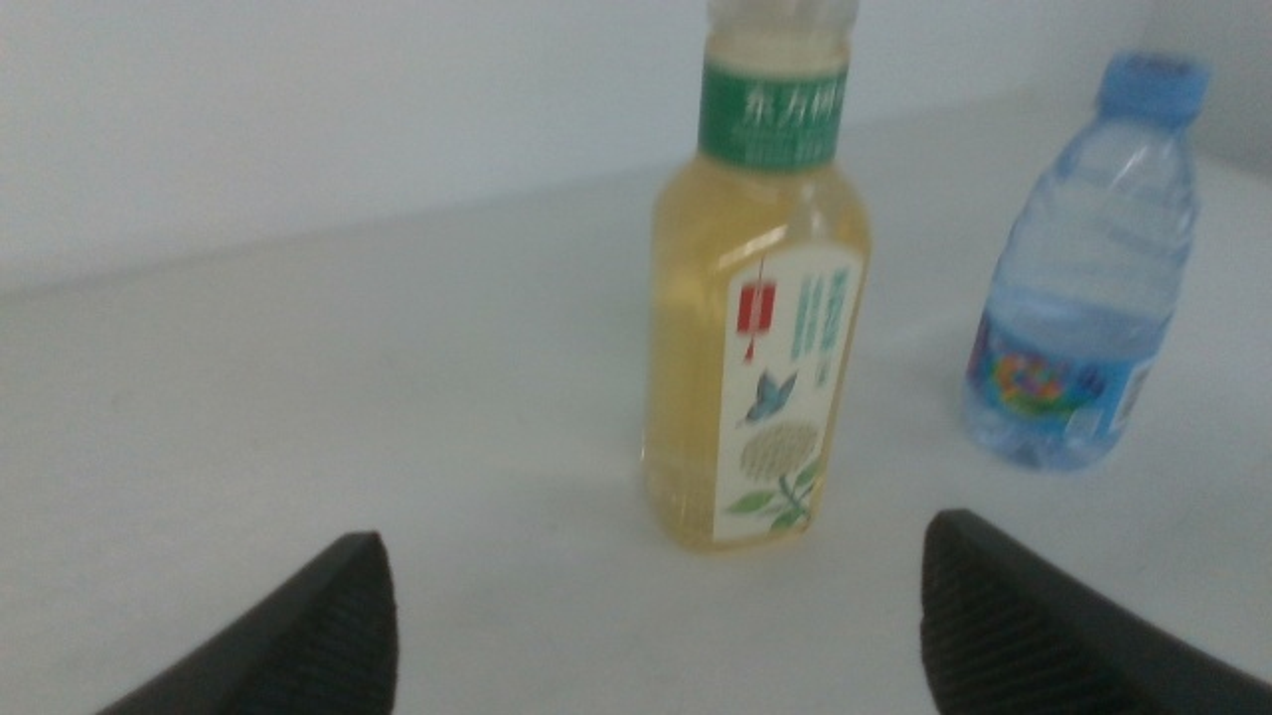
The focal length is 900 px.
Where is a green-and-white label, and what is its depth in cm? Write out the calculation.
Pixel: (770, 116)
Edge pixels: (700, 114), (839, 120)
Size in the image = √((839 − 700)² + (120 − 114)²) = 139 px
Physical size ≈ 3.8 cm
Depth = focal length × physical size / size in the image = 900 × 3.8 / 139 = 24.6 cm
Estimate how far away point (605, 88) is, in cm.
58.0
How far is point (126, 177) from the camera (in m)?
0.475
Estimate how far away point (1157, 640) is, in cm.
8.3
